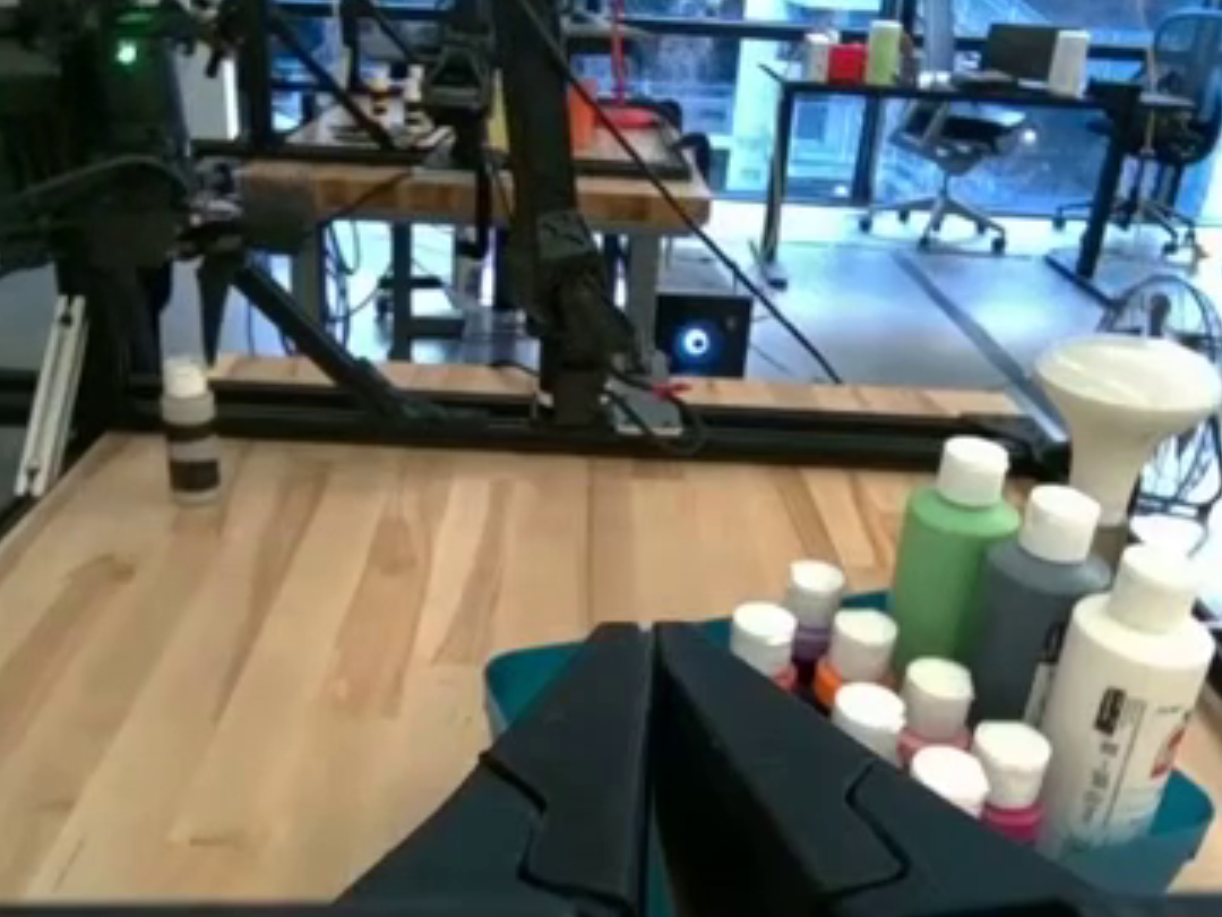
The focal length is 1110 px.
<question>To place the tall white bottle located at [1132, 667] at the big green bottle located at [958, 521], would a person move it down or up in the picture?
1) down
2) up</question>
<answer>2</answer>
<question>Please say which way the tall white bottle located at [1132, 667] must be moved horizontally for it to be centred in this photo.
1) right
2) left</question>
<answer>2</answer>
